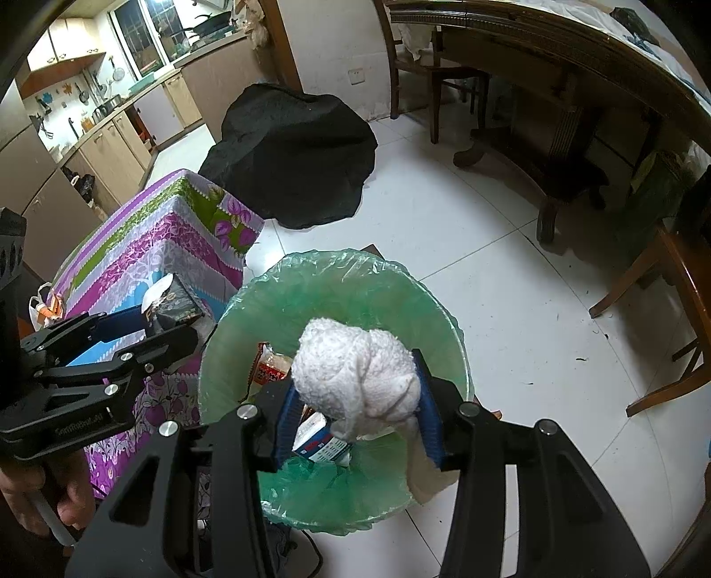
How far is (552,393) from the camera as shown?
22.18 inches

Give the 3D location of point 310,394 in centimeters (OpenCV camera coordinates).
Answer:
(-1.6, 3.4, 8.6)

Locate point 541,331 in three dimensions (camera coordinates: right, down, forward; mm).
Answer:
(534, 110, 658)

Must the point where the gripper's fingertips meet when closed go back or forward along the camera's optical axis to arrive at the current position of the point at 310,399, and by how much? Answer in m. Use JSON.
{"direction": "back", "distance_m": 0.042}

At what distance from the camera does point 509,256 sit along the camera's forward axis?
80.2 centimetres

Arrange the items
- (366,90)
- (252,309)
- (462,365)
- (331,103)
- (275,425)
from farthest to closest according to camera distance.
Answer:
(366,90) → (331,103) → (252,309) → (462,365) → (275,425)

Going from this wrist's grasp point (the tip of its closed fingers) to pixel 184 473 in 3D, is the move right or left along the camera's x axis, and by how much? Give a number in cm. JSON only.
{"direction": "left", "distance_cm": 4.8}

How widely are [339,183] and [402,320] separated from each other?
917mm

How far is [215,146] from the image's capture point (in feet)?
3.63

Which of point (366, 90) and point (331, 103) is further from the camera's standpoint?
point (366, 90)

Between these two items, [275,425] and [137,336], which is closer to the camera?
[275,425]

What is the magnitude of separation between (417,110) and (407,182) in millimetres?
838

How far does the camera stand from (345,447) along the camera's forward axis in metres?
0.28

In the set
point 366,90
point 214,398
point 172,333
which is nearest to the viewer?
point 172,333

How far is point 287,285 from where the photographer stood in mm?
268

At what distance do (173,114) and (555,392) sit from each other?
141.68 inches

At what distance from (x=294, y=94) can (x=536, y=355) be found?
1.49 metres

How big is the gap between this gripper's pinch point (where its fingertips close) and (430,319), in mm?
116

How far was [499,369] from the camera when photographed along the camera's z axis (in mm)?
633

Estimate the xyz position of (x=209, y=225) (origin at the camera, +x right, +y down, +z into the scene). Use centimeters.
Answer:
(-31.2, -14.2, 50.0)

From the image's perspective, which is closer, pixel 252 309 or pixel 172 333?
pixel 172 333

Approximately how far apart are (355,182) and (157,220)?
86.0 cm

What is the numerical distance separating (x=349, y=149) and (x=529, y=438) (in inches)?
48.97

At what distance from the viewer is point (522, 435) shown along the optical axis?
64 mm

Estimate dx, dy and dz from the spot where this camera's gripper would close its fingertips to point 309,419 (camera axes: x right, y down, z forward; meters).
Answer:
(-0.054, 0.097, 0.136)

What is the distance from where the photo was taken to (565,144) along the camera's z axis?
24.76 inches

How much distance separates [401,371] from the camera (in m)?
0.09
